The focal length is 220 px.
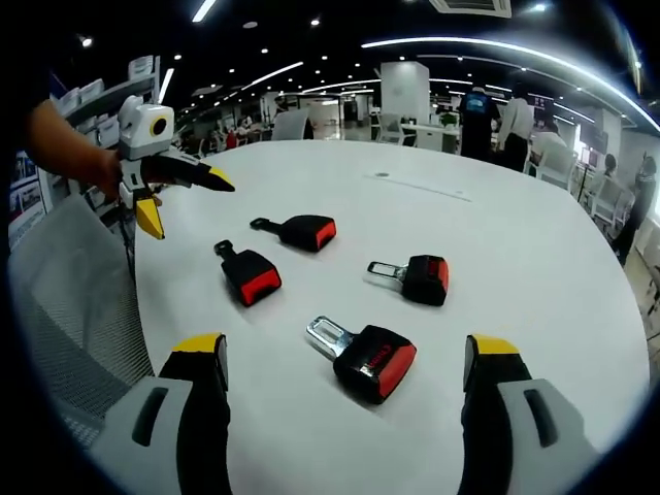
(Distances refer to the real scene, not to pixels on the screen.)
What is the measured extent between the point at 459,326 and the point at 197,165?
0.361m

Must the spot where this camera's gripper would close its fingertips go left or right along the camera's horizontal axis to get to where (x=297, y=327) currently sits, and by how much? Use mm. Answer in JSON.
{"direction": "left", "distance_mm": 40}

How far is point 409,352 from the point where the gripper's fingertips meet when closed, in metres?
0.054

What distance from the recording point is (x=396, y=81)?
14.239 feet

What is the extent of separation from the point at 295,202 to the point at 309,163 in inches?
15.14

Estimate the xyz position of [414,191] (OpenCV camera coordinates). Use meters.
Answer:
(0.176, -0.120, 0.466)

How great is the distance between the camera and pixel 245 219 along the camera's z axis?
1.292 ft

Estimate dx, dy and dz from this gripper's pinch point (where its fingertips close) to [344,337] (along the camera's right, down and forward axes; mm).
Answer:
(3, 15, 43)

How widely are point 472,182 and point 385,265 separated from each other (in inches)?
19.92

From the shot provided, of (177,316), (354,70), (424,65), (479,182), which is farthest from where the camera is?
(354,70)

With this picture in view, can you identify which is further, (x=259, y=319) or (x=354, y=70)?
(x=354, y=70)

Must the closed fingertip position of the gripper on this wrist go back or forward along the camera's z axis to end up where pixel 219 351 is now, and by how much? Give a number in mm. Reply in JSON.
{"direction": "back", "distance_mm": 52}

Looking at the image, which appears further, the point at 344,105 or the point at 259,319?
the point at 344,105

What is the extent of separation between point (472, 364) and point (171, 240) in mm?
479

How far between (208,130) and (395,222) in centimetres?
735.2

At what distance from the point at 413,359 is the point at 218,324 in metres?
0.186

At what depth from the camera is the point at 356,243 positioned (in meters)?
0.301

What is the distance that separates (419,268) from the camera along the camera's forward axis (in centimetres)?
21.0

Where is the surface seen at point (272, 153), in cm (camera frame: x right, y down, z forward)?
(-35.1, -50.3, 110.1)

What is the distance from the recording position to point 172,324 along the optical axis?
18.5cm

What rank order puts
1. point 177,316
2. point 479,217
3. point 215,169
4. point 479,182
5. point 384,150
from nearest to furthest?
point 177,316 < point 215,169 < point 479,217 < point 479,182 < point 384,150

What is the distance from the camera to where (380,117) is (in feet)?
9.862

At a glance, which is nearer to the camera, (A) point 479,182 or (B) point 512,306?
(B) point 512,306

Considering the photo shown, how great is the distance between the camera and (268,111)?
573.4 centimetres

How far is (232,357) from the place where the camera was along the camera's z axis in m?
0.160

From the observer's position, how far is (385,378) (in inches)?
4.79

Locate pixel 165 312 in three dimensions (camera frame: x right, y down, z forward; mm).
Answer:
(-208, 84, 197)
